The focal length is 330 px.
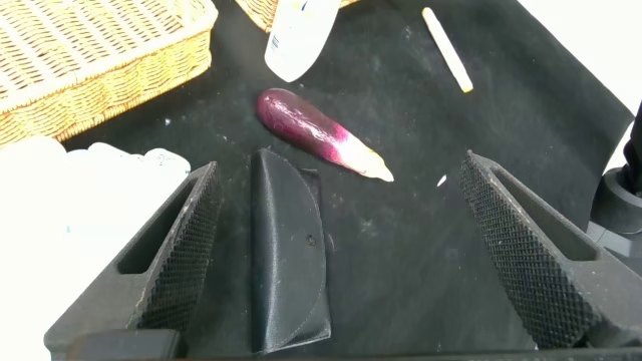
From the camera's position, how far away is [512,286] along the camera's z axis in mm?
95

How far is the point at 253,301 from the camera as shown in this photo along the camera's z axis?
0.882 ft

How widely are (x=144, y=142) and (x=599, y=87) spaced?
0.77m

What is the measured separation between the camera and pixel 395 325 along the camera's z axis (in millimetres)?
311

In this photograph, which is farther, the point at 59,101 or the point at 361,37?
the point at 361,37

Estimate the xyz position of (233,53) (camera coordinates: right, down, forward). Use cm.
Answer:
(-9.5, -14.7, 37.7)

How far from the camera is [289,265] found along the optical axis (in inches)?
10.48

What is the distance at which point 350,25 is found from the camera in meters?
0.46

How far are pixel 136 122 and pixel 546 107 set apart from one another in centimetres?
59.9

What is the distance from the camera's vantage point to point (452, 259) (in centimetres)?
36.1

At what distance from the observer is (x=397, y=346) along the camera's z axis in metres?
0.30

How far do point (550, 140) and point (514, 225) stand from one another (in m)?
0.51

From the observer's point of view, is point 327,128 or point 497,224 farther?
point 327,128

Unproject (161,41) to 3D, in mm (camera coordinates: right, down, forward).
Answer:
(-133, -119, 278)

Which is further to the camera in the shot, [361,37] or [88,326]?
[361,37]

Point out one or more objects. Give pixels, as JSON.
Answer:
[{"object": "glasses case", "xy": [289, 262]}]

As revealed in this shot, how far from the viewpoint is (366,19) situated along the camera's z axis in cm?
47.7

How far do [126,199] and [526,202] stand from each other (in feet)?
0.70
